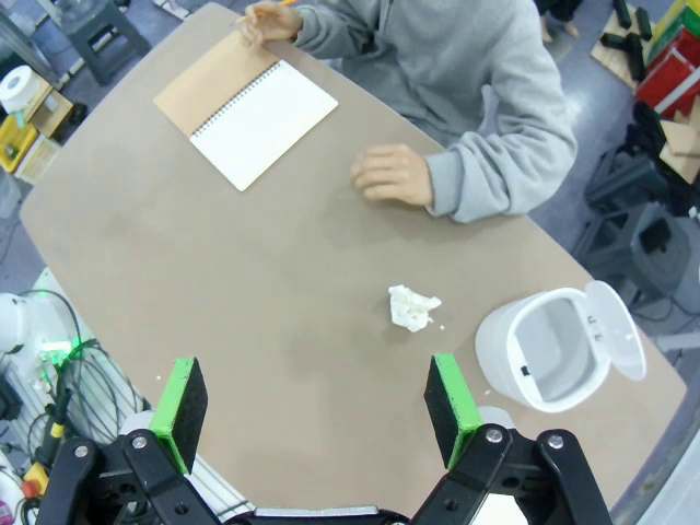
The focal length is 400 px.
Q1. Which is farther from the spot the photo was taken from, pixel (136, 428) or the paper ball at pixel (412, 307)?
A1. the paper ball at pixel (412, 307)

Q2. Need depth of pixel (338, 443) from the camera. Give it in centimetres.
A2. roughly 52.1 cm

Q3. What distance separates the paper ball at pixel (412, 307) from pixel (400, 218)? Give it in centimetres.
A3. roughly 13.3 cm

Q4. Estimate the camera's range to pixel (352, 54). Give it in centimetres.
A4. roughly 74.1 cm

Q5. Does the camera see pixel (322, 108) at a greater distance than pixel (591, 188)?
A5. no

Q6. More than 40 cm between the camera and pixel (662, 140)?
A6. yes

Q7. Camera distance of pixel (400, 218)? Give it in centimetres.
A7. roughly 56.8 cm

